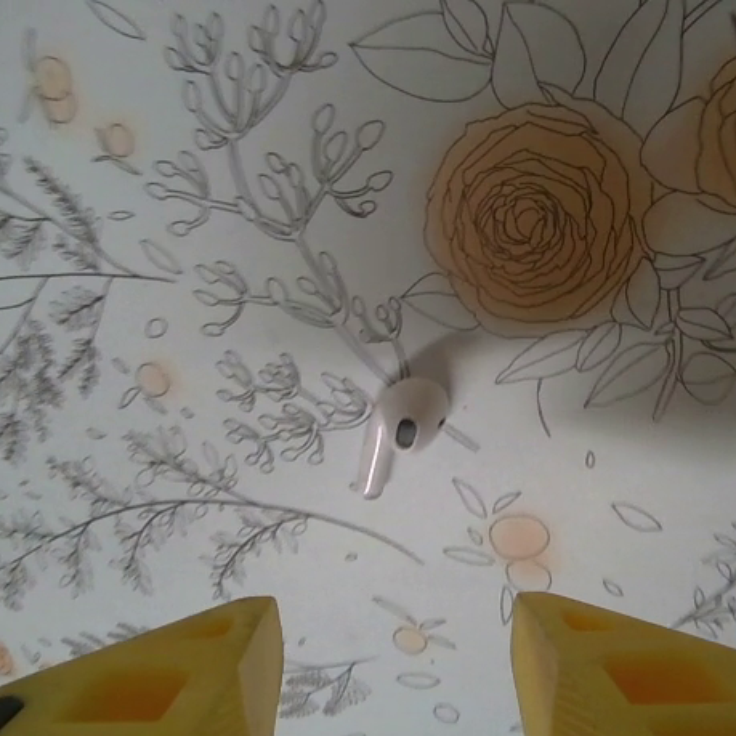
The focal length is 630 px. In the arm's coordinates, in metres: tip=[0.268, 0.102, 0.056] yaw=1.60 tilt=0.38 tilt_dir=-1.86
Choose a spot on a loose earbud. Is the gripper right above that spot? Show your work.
Loose earbud: at (401, 425)
Spot straight below the gripper: (469, 488)
Offset right in the picture ≈ -0.012 m
Offset up in the picture ≈ 0.017 m
Picture right, in the arm's axes = (cos(yaw), sin(yaw)) = (cos(1.60), sin(1.60)) = (-0.029, 1.000)
Picture up, in the arm's axes = (-sin(yaw), cos(yaw)) = (-1.000, -0.029)
Move = offset right × picture right + offset up × picture up = -0.012 × (-0.029, 1.000) + 0.017 × (-1.000, -0.029) = (-0.017, -0.012) m
New position = tip + move = (0.268, 0.102) + (-0.017, -0.012) = (0.251, 0.090) m
Length of the move = √((-0.017)² + (-0.012)²) = 0.021 m
Lined up (within 0.02 m)? 0.021 ≥ 0.02, so no
